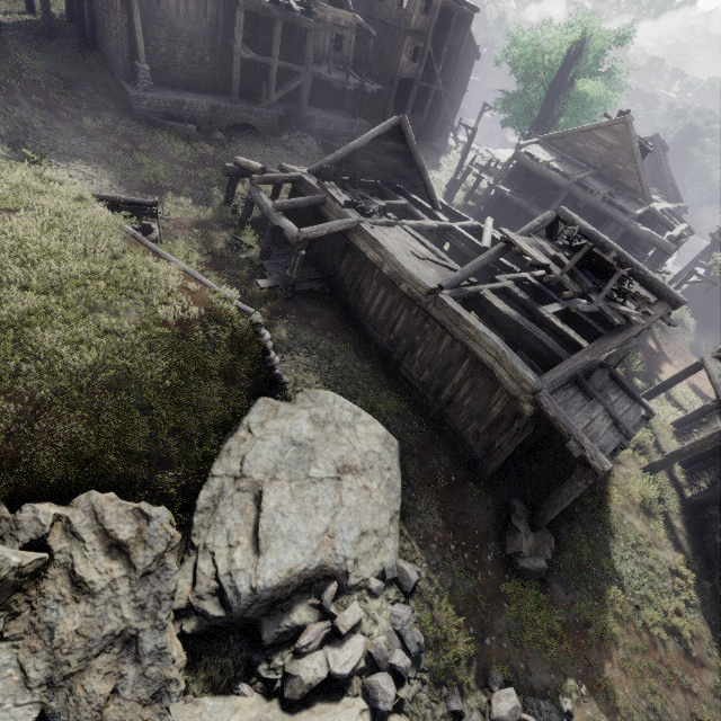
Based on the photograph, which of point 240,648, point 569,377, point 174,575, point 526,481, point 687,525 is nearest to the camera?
point 174,575

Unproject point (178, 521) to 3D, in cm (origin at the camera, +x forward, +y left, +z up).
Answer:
(816, 412, -363)

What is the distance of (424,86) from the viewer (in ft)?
100

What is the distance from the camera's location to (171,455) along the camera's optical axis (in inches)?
319

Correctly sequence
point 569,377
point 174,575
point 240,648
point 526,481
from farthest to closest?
point 526,481 > point 569,377 > point 240,648 > point 174,575

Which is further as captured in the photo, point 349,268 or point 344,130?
point 344,130

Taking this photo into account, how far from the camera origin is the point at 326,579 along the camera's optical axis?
25.5ft

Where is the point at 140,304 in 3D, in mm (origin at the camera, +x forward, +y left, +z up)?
(7918, 4837, 1225)

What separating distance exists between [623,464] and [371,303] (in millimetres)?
12220

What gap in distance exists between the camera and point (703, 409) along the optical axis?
54.5 ft

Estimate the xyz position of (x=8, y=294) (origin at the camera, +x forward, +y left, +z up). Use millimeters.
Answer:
(6863, 6702, 1255)

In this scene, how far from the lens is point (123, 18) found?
18047mm

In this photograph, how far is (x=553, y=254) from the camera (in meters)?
12.1

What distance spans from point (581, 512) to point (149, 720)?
42.1ft

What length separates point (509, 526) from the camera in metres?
10.8

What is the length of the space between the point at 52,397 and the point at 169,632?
458 cm

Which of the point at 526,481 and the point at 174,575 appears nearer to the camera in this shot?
the point at 174,575

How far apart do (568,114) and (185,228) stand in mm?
36047

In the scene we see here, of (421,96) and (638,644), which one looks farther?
(421,96)

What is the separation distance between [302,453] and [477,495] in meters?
5.92

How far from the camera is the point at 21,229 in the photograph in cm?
795

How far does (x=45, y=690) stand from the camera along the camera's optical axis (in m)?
5.03

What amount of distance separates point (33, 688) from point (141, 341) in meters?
5.56
